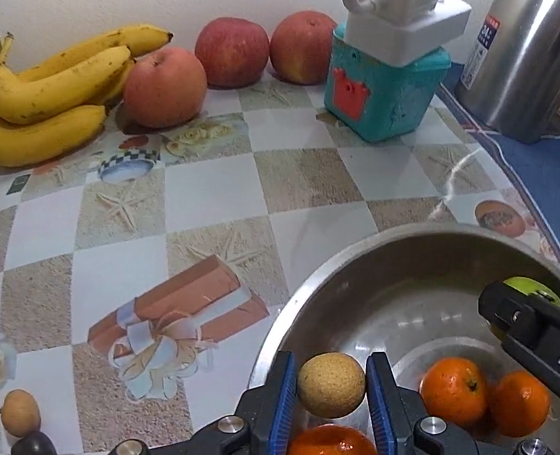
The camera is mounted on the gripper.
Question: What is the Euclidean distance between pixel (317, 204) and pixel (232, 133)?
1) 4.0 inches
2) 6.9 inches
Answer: 1

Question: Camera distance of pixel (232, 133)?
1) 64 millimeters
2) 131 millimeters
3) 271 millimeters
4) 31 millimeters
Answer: 3

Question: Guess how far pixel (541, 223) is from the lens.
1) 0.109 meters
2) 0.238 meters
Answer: 2

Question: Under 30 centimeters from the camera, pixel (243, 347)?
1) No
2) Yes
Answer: 2

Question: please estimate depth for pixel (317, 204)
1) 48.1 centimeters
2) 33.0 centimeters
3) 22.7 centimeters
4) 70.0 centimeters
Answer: 3

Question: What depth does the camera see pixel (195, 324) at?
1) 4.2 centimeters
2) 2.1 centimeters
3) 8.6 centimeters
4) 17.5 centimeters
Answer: 4

